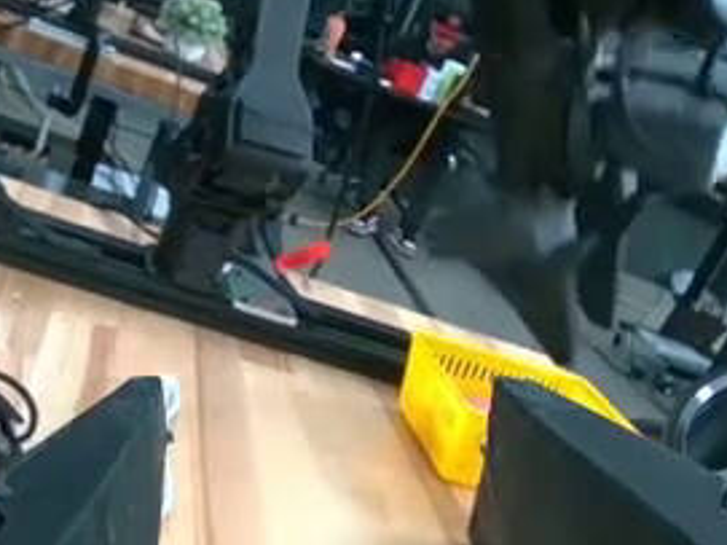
Query: The point at (433, 398) nearer to the lens than the point at (122, 436)? Write 1 for yes and 0 for no.
Result: 0
Query: How far do you reckon the point at (433, 398) is from the point at (291, 165)? No need to be exact.
Result: 18 cm
Query: Quick one: the point at (253, 498) or the point at (427, 452), which is farther out from the camera?
Result: the point at (427, 452)
Query: what depth is the point at (704, 234) at
No need to be exact.
Result: 435 cm
Query: At what distance from the camera does the point at (283, 369) appear? No need to be exact.
Result: 61 cm
Query: In this picture, how far from the camera is the point at (291, 165)? No need to be exact.
Result: 59 cm
Query: Straight-line distance, the point at (283, 369) to the point at (704, 234)? No need to be exact.
Result: 409 cm
